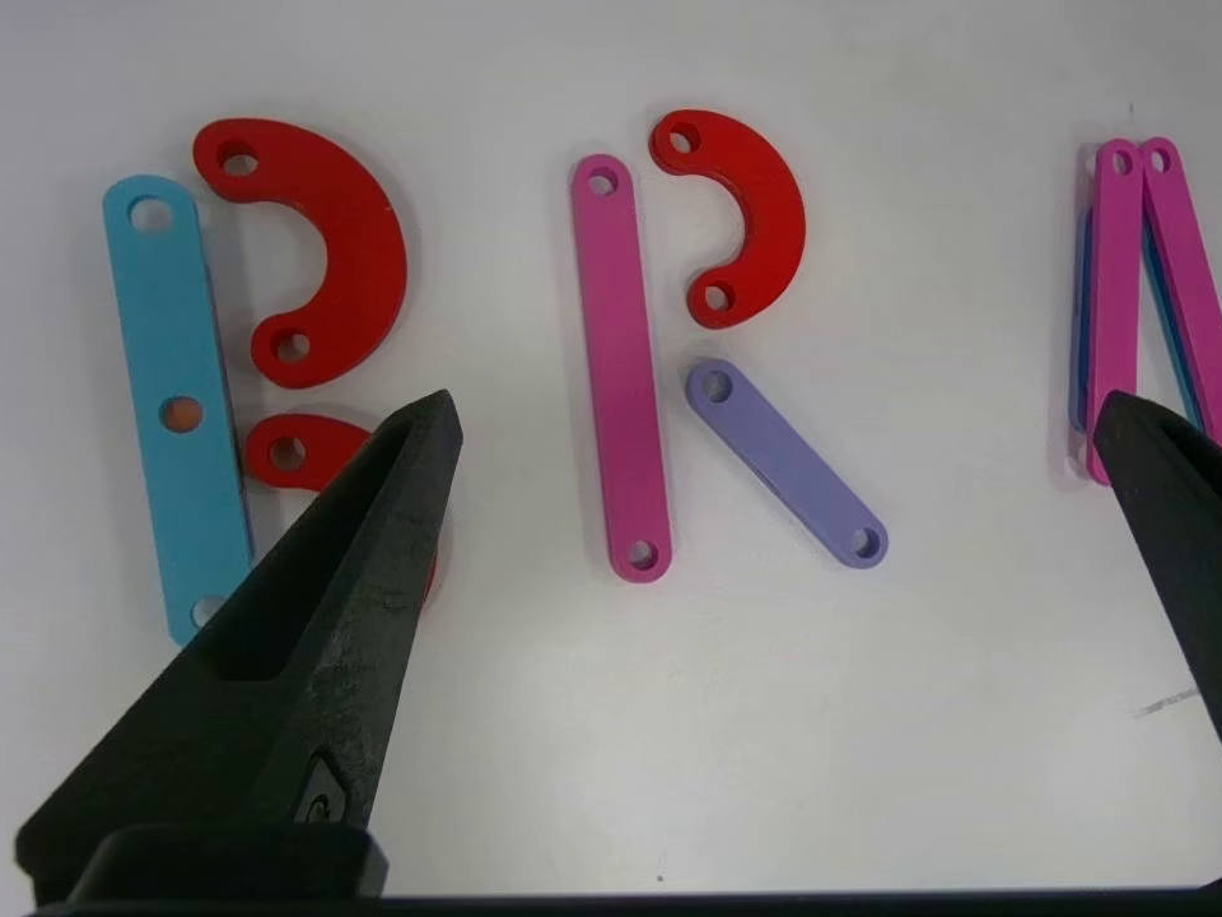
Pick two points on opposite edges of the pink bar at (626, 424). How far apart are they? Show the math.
Physical size ≈ 12.9 cm
Endpoints: (598, 155), (643, 580)
Size in pixels = √((643 - 598)² + (580 - 155)²) = 427 px
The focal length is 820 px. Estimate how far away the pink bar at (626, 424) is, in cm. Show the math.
Distance = focal length × physical size / size in pixels = 820 × 12.9 / 427 = 24.8 cm
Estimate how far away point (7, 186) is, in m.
0.21
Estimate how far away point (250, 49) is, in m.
0.23
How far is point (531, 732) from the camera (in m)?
0.24
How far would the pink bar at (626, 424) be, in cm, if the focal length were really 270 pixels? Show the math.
Distance = focal length × physical size / size in pixels = 270 × 12.9 / 427 = 8.2 cm
